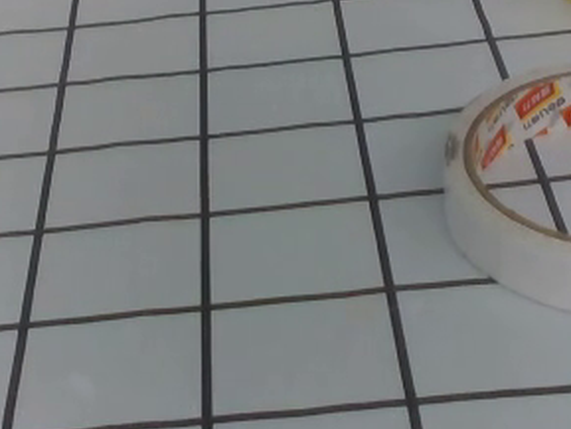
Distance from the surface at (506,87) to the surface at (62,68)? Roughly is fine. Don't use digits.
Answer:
seventeen centimetres
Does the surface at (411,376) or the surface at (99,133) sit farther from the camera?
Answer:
the surface at (99,133)
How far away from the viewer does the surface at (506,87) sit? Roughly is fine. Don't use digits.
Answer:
thirty-seven centimetres
